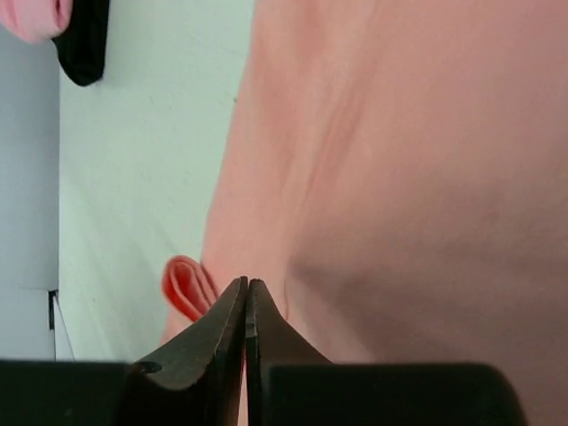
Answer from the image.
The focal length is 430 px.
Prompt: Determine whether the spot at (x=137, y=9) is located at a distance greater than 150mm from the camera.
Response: yes

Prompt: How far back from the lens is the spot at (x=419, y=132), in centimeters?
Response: 12.4

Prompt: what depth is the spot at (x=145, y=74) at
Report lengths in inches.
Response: 12.4

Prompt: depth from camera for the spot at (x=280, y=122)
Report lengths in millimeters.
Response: 178

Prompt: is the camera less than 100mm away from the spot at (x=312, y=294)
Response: no

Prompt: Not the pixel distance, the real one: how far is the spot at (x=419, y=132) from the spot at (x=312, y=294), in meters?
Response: 0.072

